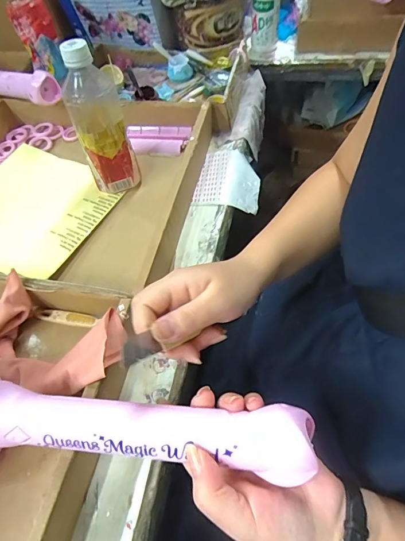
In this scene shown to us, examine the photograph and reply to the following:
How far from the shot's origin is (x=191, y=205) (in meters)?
0.501

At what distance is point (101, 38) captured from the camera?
684 mm

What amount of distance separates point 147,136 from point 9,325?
35.6cm

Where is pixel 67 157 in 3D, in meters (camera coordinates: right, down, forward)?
(-0.218, -0.183, 0.583)

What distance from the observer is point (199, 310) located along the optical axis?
26.1 cm

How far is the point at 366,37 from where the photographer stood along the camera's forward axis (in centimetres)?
63.0

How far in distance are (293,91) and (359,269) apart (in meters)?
0.809

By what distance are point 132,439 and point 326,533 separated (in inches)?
5.36

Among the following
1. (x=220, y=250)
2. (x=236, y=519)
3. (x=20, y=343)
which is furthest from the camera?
(x=220, y=250)

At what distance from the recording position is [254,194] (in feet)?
1.718

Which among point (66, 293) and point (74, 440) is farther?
point (66, 293)

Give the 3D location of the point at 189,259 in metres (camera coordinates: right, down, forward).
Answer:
(-0.017, -0.013, 0.453)

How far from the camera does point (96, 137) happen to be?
1.465 feet

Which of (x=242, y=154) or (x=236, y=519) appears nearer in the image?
(x=236, y=519)

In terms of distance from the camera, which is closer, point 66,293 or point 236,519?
point 236,519

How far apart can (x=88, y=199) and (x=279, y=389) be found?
1.175 feet

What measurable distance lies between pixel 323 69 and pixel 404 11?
144 mm

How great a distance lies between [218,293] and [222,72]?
0.523 meters

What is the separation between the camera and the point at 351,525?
22.4cm

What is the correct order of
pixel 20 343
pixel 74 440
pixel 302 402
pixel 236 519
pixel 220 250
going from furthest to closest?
pixel 220 250
pixel 20 343
pixel 302 402
pixel 74 440
pixel 236 519

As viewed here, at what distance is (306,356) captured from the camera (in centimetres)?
38.3

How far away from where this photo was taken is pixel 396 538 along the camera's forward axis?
22.5 centimetres

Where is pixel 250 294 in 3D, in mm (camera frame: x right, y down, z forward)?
(39, 19, 286)
